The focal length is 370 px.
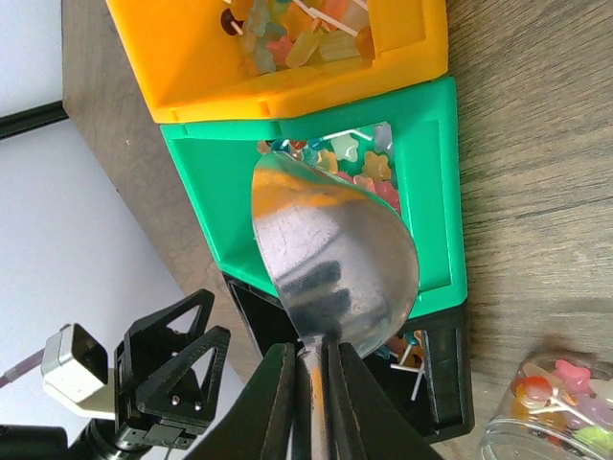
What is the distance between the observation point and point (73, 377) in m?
0.266

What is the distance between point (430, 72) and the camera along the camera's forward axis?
0.149 meters

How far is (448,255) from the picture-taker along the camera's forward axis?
7.54 inches

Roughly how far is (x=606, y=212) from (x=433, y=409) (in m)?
0.169

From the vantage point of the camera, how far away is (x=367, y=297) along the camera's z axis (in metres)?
0.100

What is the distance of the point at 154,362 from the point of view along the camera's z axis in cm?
32.8

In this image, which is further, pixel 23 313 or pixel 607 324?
pixel 23 313

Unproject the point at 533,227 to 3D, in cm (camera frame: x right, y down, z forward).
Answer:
(11.6, -0.1, 18.9)

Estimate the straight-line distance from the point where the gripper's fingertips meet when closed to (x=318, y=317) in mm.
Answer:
12

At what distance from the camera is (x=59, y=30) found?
0.533m

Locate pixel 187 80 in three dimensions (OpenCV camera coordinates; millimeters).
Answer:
(-77, -98, 244)

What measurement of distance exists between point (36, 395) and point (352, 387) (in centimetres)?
78.9

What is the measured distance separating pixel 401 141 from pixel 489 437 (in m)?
0.191

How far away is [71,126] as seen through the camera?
0.743m

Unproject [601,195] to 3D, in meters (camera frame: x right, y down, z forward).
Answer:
(0.129, -0.015, 0.161)

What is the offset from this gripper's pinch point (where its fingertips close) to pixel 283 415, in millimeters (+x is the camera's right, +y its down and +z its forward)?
(-5, -2, -30)

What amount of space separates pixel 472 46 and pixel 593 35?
44 millimetres

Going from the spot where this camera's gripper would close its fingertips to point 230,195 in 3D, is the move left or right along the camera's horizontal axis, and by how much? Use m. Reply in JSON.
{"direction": "left", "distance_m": 0.059}

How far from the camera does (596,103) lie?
0.146 m

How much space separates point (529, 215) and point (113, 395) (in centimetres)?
32.4

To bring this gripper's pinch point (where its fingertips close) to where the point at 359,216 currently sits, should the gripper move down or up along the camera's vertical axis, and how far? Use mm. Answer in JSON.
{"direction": "up", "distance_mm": 38}

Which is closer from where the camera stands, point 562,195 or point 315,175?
point 315,175

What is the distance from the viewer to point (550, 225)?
0.598 ft

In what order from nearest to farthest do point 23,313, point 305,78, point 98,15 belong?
1. point 305,78
2. point 98,15
3. point 23,313

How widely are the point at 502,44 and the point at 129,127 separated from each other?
494 mm

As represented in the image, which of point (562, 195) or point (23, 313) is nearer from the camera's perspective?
point (562, 195)

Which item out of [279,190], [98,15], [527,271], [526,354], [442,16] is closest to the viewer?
[279,190]
